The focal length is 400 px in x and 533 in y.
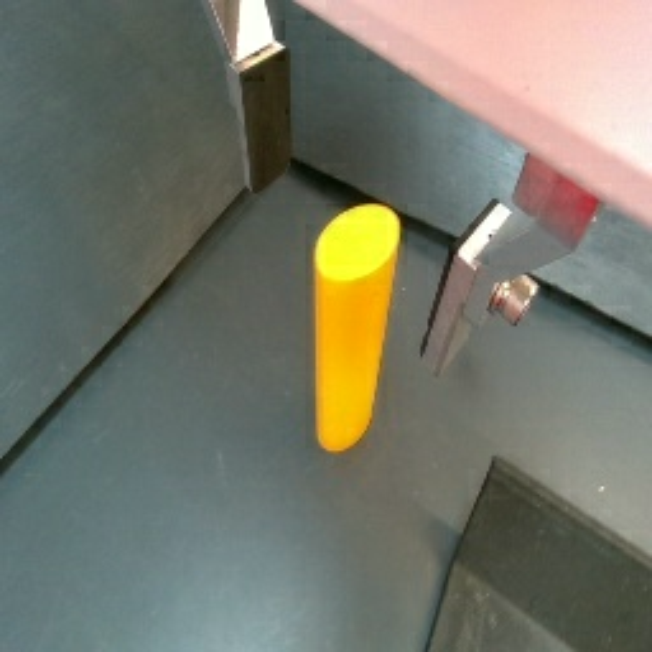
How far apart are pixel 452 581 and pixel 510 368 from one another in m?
0.10

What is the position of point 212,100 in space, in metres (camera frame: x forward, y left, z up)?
(0.285, 0.076, 0.123)

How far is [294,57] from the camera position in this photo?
0.31 metres

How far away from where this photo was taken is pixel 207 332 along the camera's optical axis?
0.25 metres

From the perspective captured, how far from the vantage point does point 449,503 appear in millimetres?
198

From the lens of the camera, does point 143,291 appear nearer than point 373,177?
Yes

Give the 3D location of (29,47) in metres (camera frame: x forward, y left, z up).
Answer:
(0.215, 0.157, 0.115)

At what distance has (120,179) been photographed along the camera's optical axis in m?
0.24

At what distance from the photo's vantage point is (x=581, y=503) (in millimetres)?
197

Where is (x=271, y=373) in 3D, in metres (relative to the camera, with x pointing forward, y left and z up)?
(0.234, 0.027, -0.019)

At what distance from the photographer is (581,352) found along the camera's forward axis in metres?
0.24

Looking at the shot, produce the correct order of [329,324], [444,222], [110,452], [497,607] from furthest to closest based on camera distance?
1. [444,222]
2. [110,452]
3. [497,607]
4. [329,324]

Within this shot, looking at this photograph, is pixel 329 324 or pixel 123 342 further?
pixel 123 342

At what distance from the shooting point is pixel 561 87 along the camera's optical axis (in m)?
0.06

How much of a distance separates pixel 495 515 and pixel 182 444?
0.15 m

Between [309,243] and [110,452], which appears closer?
[110,452]

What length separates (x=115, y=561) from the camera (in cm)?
18.5

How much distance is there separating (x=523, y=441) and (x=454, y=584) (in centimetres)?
7.4

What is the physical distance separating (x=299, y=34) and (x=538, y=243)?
26.8cm

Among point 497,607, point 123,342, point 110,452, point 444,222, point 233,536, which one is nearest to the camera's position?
point 497,607

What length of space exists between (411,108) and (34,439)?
10.99 inches

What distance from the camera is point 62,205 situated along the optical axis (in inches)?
8.75

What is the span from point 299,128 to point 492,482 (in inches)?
9.36
